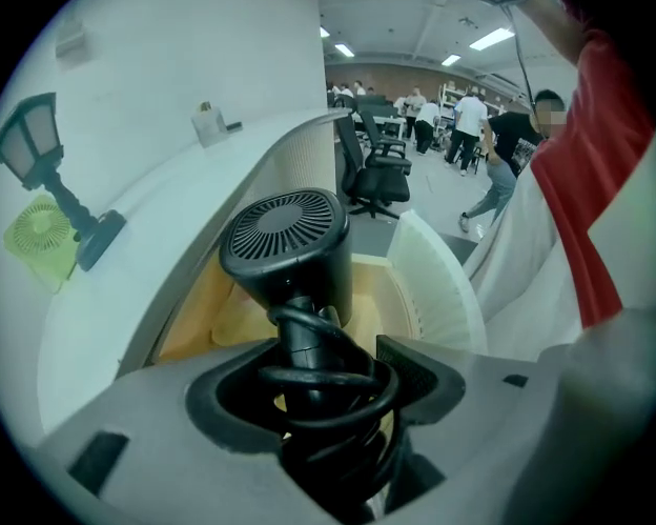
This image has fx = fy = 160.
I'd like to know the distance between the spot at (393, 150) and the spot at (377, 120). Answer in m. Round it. 2.38 meters
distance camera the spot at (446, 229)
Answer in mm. 1560 millimeters
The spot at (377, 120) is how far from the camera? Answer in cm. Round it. 267 centimeters
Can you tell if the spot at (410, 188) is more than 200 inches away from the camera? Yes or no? no
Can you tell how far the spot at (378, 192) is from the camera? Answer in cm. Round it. 119 centimeters
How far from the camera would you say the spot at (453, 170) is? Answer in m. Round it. 2.64 meters
